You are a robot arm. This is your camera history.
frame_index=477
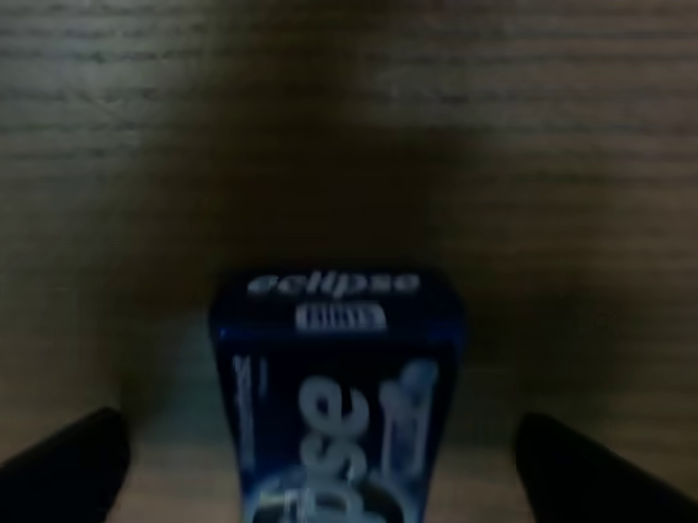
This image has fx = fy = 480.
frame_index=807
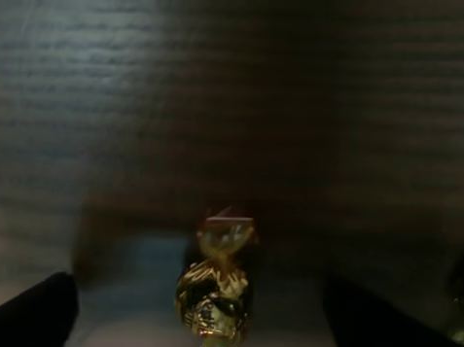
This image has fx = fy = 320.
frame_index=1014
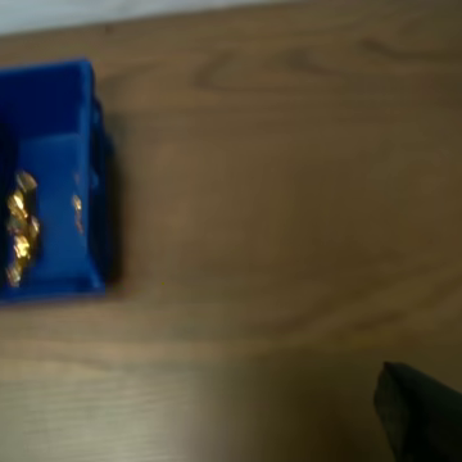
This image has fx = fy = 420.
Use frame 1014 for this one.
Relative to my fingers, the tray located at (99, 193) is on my left.
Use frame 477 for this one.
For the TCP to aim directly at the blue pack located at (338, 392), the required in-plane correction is 0.2 centimeters right and 2.6 centimeters up.
